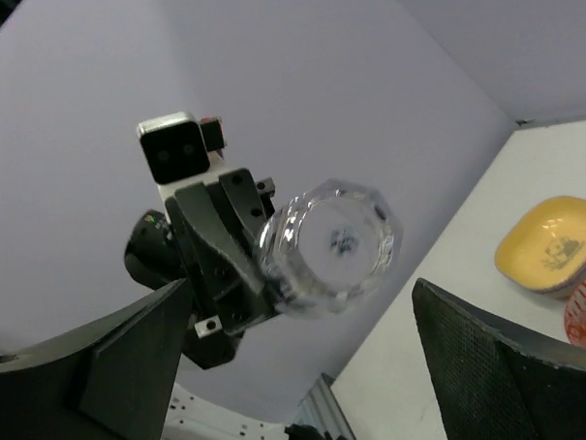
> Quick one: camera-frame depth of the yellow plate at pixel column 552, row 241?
The yellow plate at pixel column 552, row 241 appears at a camera distance of 21.1 in.
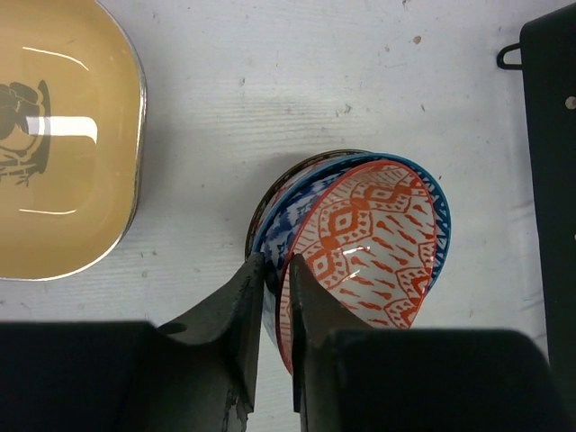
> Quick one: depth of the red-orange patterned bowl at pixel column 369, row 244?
The red-orange patterned bowl at pixel column 369, row 244 appears at a camera distance of 8.1 in.
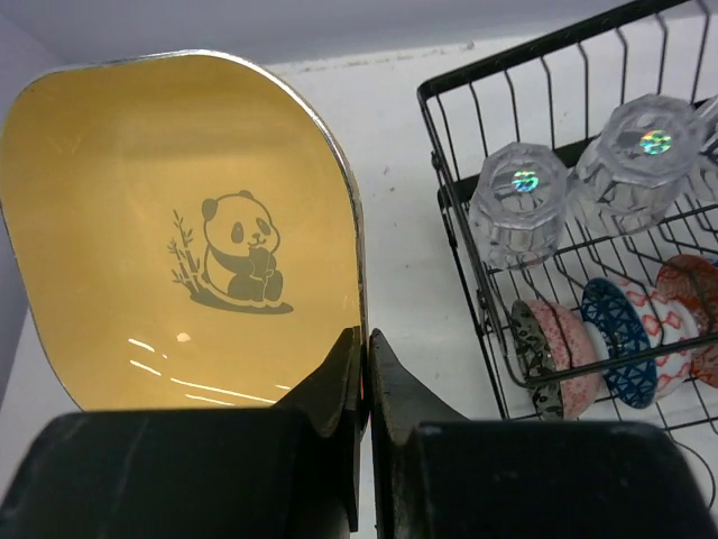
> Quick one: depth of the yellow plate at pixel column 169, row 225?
The yellow plate at pixel column 169, row 225 appears at a camera distance of 7.1 in.
